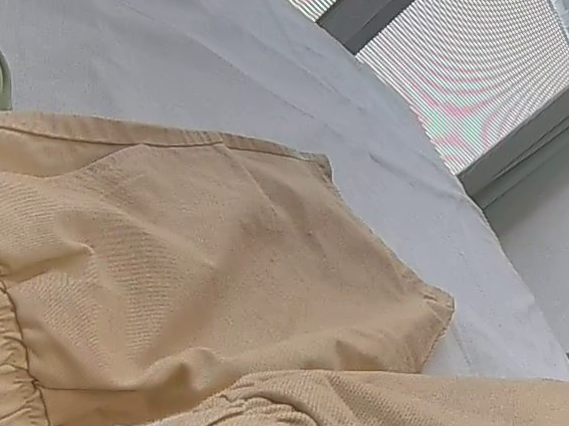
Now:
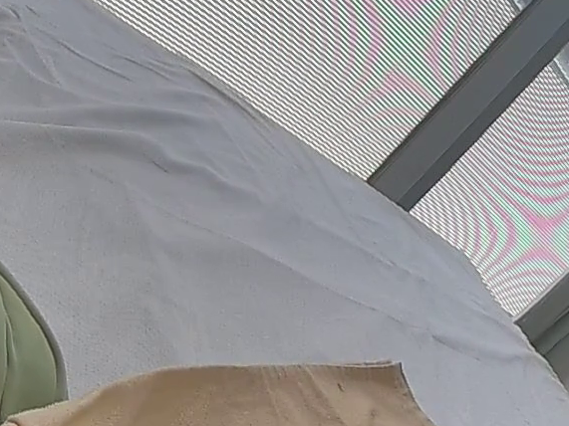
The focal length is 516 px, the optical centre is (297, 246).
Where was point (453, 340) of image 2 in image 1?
[388, 165]
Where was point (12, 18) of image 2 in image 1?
out of view
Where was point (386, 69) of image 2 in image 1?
out of view
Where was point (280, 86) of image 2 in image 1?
out of view
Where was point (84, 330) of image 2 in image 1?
[28, 69]
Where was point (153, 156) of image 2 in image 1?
out of view
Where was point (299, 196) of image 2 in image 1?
[242, 15]
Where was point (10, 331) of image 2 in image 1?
out of view
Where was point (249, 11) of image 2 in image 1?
out of view
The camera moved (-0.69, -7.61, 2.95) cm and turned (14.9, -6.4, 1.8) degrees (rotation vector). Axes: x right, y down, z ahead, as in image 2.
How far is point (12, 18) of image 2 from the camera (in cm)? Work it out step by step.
Match in image 1: out of view, so can't triangulate
Depth ≈ 54.8 cm
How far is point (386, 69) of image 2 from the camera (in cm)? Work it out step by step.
Match in image 1: out of view, so can't triangulate
Depth ≈ 138.3 cm
